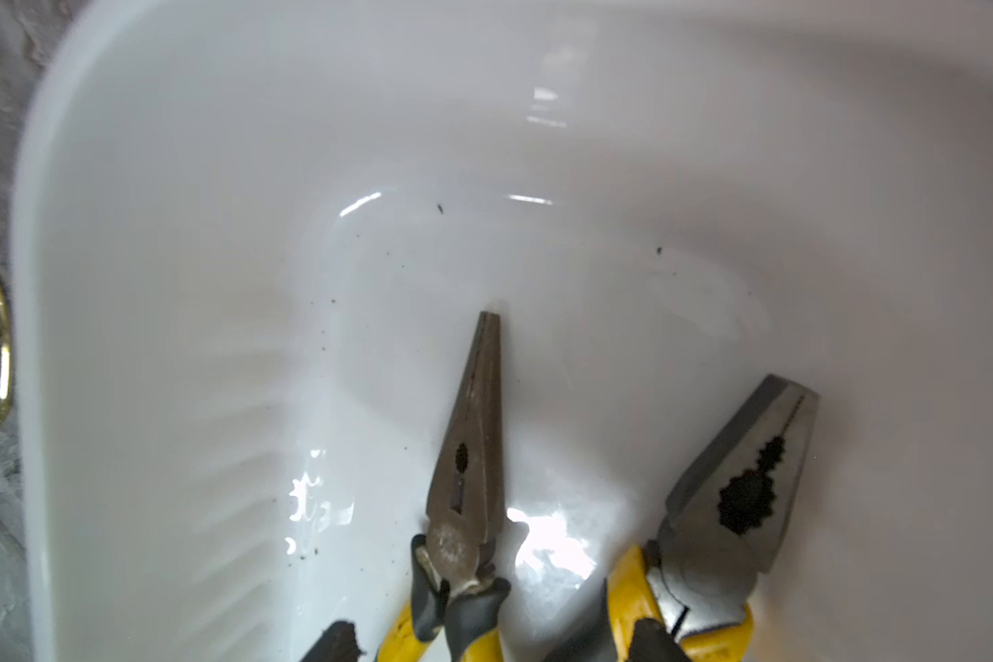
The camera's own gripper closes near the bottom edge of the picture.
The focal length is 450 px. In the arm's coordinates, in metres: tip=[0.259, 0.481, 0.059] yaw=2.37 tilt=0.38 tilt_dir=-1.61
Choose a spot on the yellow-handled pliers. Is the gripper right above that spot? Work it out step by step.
Yellow-handled pliers: at (683, 582)
Where the gripper would land: (540, 546)
Offset right in the picture ≈ 0.038 m
Offset up in the picture ≈ 0.006 m, ignoring height (the point only appears below the landing spot because of the viewpoint)
Picture right, in the arm's axes = (cos(yaw), sin(yaw)) = (cos(2.37), sin(2.37)) = (-0.717, 0.697)
Picture up, in the arm's axes = (-sin(yaw), cos(yaw)) = (-0.697, -0.717)
Move = offset right * picture right + offset up * picture up = 0.038 * (-0.717, 0.697) + 0.006 * (-0.697, -0.717) = (-0.031, 0.022) m
Target = tip + move = (0.259, 0.481) + (-0.031, 0.022) = (0.228, 0.503) m
Distance to move = sqrt((-0.031)^2 + 0.022^2) = 0.038 m
Lined up (within 0.02 m)? 0.038 >= 0.02, so no
